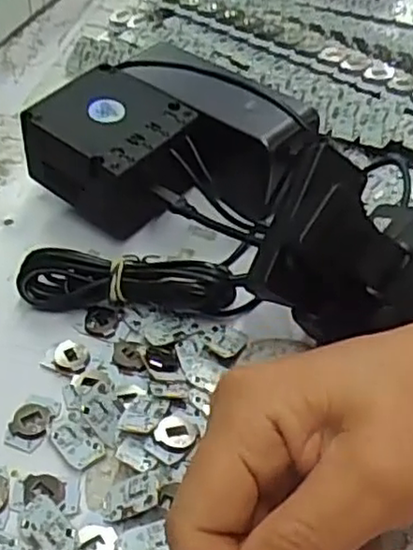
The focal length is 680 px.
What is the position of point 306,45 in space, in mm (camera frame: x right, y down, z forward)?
(69, -158, 511)

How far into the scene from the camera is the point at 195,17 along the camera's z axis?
1.799 feet

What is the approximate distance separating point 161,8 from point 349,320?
0.362m

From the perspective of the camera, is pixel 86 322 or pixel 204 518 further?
pixel 86 322

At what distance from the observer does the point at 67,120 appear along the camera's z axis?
0.383m

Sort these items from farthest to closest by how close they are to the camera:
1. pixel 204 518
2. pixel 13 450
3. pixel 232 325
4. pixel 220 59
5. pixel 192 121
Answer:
pixel 220 59 > pixel 192 121 > pixel 232 325 > pixel 13 450 > pixel 204 518

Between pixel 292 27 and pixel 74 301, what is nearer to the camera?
pixel 74 301

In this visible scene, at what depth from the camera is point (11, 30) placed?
1.948 ft

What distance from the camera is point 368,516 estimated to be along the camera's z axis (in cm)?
17.7

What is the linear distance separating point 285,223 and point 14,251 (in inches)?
6.71

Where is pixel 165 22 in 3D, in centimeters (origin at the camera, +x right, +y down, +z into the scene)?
(-3.3, -19.2, 55.5)

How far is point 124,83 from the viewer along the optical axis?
0.418 meters

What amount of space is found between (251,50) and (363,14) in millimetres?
143

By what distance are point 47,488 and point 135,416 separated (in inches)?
1.98

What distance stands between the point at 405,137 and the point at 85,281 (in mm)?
217

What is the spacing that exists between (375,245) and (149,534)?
155 millimetres

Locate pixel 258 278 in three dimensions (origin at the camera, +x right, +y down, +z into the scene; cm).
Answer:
(2.4, 0.2, 33.3)

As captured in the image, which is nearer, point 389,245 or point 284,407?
point 284,407

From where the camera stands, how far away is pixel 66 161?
0.383m

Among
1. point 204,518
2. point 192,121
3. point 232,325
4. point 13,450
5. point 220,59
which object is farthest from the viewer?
point 220,59

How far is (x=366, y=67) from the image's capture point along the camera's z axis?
0.482 meters

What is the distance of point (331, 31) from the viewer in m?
0.539

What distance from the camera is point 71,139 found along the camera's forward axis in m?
0.375
